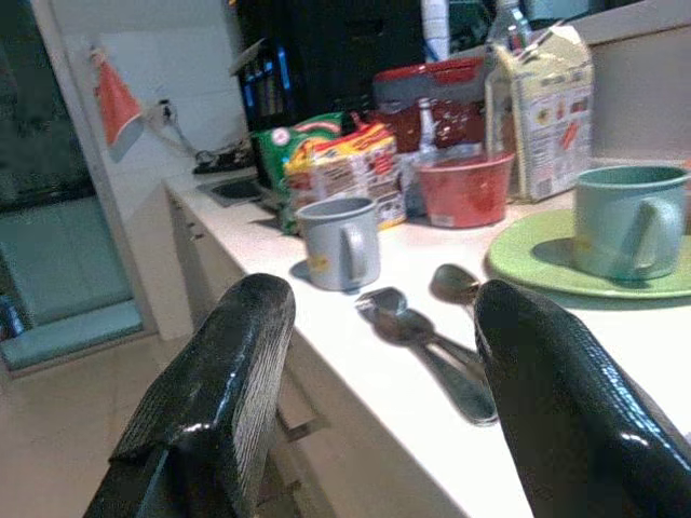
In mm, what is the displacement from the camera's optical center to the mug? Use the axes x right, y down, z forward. (-11, -28, 418)
